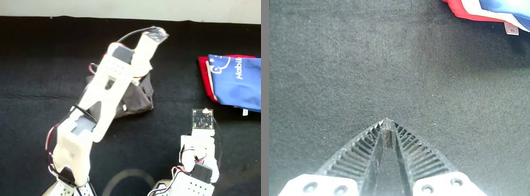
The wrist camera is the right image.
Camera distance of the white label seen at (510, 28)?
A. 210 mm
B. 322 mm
A
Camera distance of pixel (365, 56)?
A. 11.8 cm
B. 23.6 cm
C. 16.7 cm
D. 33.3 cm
C
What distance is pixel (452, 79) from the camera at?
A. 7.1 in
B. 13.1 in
A
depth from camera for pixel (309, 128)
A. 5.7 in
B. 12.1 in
A
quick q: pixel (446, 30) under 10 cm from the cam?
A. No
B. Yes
A
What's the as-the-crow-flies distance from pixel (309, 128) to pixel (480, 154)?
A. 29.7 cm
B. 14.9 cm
B
